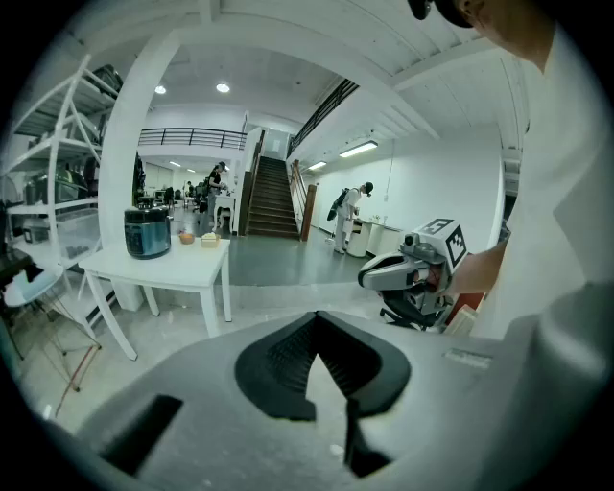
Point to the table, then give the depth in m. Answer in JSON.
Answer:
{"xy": [182, 265], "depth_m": 0.559}

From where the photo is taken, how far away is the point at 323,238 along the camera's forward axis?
393.9 centimetres

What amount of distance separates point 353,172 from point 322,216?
71.45 inches

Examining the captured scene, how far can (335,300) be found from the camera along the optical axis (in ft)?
5.784

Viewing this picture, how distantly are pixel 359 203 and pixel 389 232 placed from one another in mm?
1398

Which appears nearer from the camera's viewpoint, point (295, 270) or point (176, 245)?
point (176, 245)

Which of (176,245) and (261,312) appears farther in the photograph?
(261,312)

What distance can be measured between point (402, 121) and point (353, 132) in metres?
1.084

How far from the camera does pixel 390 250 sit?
2.205 metres

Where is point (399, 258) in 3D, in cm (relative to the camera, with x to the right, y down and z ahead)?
(16.0, 2.6, 23.6)

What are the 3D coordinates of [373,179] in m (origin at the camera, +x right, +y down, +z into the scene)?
(1.434, -1.451, 2.974)

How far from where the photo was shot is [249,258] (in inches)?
76.73

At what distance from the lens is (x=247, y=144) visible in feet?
8.497

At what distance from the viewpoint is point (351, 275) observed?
6.558ft

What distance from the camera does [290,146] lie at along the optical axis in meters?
5.827

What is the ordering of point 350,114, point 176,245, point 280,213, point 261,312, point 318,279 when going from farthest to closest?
point 280,213
point 350,114
point 318,279
point 261,312
point 176,245

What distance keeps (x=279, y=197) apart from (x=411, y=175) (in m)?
3.372

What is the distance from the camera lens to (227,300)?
1.119m
